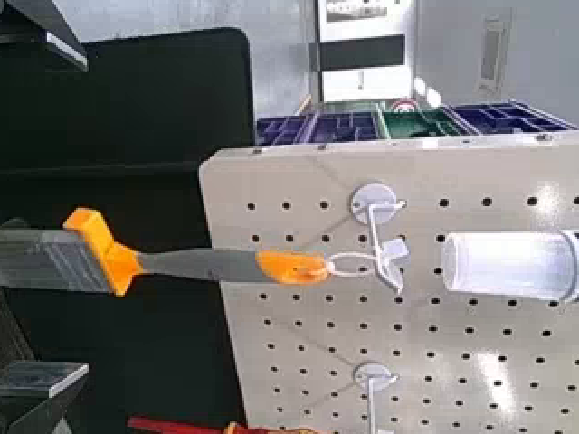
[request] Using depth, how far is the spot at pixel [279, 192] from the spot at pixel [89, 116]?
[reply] about 0.179 m
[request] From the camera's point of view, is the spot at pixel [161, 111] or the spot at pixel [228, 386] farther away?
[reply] the spot at pixel [228, 386]
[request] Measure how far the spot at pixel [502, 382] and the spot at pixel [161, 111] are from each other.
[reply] about 0.376 m
